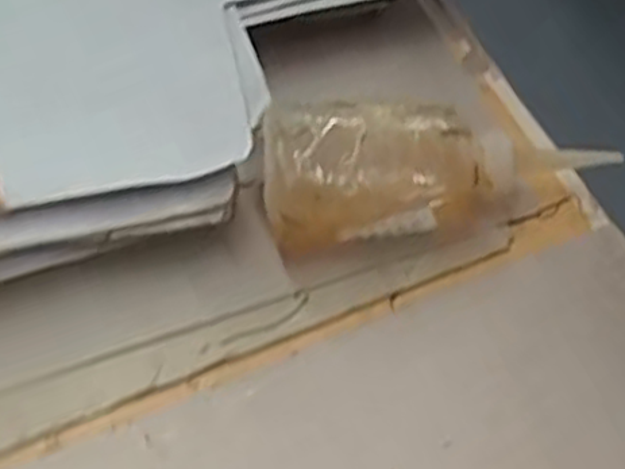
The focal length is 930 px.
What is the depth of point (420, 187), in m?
0.41
